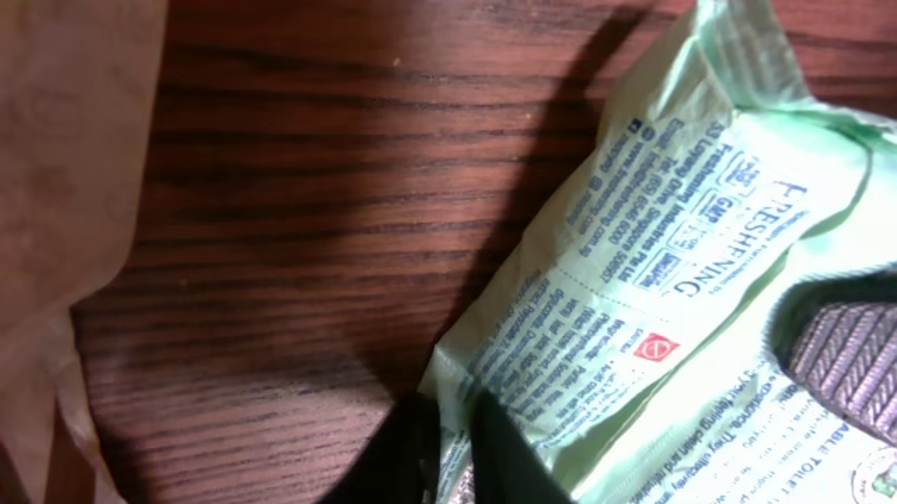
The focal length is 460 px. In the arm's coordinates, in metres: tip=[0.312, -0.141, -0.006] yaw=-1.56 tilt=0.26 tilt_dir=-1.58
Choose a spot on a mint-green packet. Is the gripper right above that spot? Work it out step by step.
Mint-green packet: at (715, 210)
Where the gripper would land: (445, 413)
Offset right in the image ~ 0.039 m
Offset up in the image ~ 0.049 m
Image right, in the arm's axes = (cos(yaw), sin(yaw)) = (cos(-1.56), sin(-1.56)) = (0.011, -1.000)
Image up, in the arm's axes = (-sin(yaw), cos(yaw)) = (1.000, 0.011)
Move = offset right * image right + offset up * image up = 0.039 * (0.011, -1.000) + 0.049 * (1.000, 0.011) = (0.049, -0.038) m
Goal = tip + move = (0.312, -0.141) + (0.049, -0.038) = (0.361, -0.179) m
Distance to move = sqrt(0.049**2 + (-0.038)**2) = 0.062 m
Lined up (within 0.02 m)? 0.062 >= 0.02, so no
